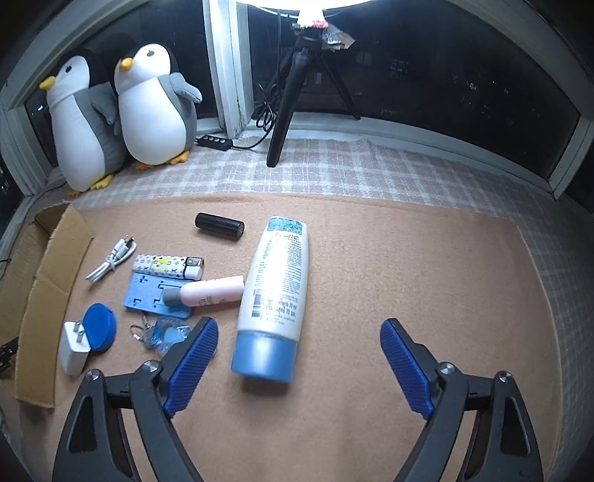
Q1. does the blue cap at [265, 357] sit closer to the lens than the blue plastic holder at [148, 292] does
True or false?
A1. True

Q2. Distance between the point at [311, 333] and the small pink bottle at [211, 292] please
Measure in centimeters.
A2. Approx. 8.5cm

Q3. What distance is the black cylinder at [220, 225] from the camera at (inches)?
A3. Approx. 8.4in

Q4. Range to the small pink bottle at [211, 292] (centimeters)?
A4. Approx. 16.9cm

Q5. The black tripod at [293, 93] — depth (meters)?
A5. Approx. 0.226m

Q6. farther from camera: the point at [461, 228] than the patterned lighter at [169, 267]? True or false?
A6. True

